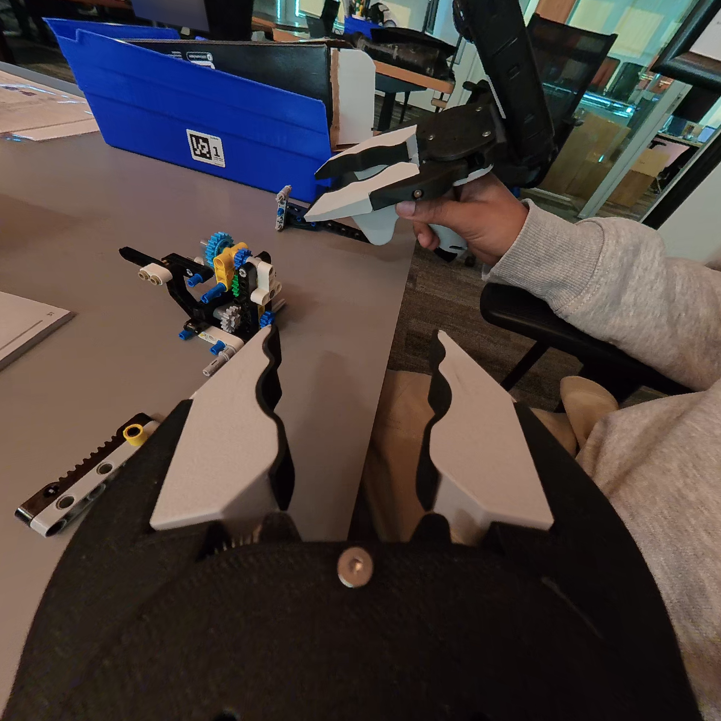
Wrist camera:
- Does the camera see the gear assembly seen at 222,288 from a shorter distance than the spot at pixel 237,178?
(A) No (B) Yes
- B
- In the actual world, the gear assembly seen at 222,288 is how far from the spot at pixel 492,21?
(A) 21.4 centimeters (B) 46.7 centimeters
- A
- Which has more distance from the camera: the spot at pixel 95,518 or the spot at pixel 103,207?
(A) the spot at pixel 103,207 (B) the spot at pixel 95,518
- A
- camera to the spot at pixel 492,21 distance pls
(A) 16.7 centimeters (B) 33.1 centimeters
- A
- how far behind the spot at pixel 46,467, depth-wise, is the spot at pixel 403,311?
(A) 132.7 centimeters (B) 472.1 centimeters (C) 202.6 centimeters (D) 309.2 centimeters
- A
